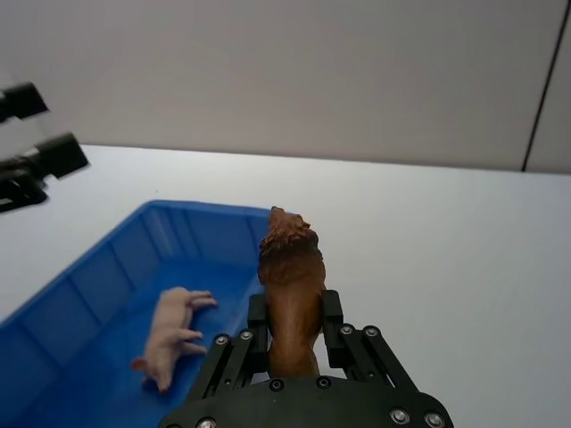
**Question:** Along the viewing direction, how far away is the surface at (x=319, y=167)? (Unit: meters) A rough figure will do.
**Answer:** Around 0.54 meters.

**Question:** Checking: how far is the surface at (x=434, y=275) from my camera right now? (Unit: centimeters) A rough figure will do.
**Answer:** Around 34 centimeters.

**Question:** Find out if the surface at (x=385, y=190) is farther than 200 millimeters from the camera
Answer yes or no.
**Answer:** Yes.

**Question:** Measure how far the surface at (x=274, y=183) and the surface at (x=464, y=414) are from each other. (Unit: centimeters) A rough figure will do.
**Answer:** Around 37 centimeters.

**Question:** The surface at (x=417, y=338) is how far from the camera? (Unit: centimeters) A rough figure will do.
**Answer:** Around 28 centimeters.

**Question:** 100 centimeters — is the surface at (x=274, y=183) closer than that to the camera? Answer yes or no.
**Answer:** Yes.

